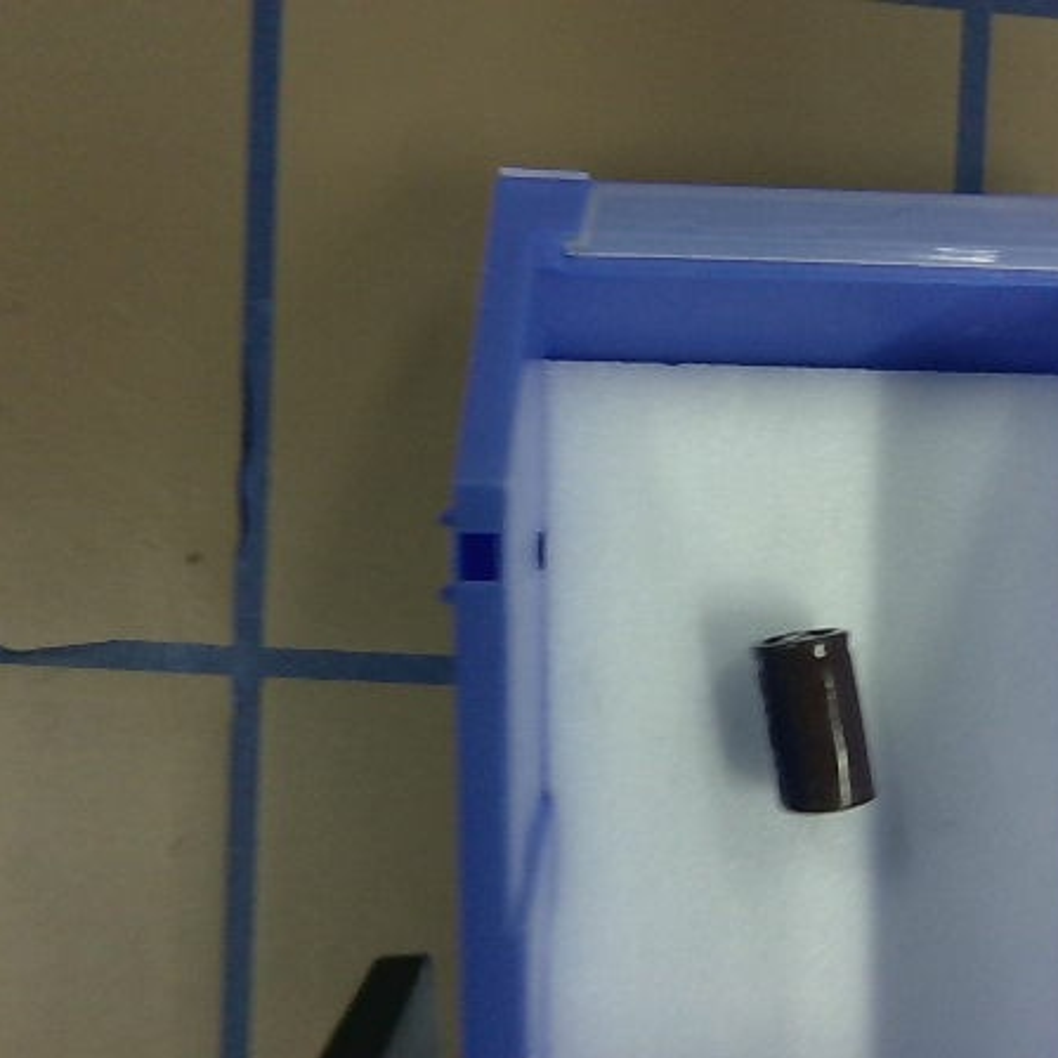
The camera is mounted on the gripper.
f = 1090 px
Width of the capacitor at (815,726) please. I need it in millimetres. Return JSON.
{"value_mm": 28}
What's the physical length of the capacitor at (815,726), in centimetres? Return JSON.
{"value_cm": 5.6}
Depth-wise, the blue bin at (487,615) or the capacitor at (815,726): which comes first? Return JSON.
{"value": "blue bin"}
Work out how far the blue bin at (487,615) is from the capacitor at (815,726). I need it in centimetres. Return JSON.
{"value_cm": 12.8}
